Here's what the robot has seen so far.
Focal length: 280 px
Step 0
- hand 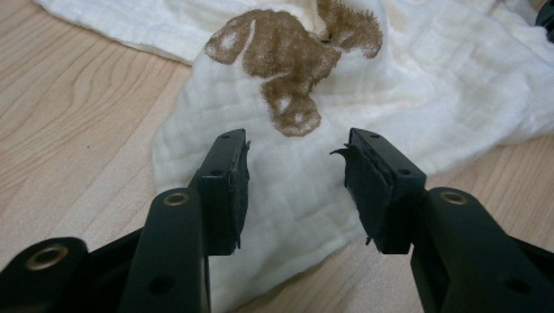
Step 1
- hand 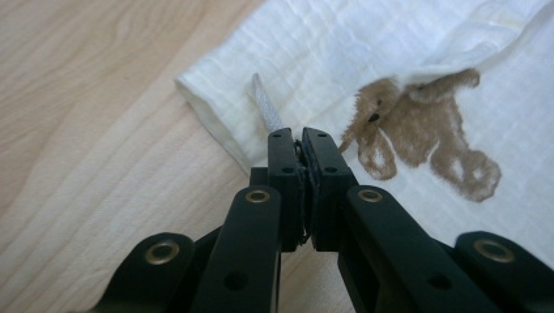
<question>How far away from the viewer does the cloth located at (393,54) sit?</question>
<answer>The camera is 136mm from the cloth located at (393,54).</answer>
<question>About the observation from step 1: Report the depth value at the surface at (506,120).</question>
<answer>The depth is 131mm.</answer>
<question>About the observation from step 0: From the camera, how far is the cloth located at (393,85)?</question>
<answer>Looks like 129mm.</answer>
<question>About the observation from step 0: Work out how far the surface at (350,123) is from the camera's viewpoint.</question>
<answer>Looks like 121mm.</answer>
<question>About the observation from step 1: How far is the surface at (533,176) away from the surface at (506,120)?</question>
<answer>Straight line: 27mm.</answer>
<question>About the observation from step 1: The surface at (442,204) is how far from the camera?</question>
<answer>Somewhere near 115mm.</answer>
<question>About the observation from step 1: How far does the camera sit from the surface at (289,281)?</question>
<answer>Estimated at 111mm.</answer>
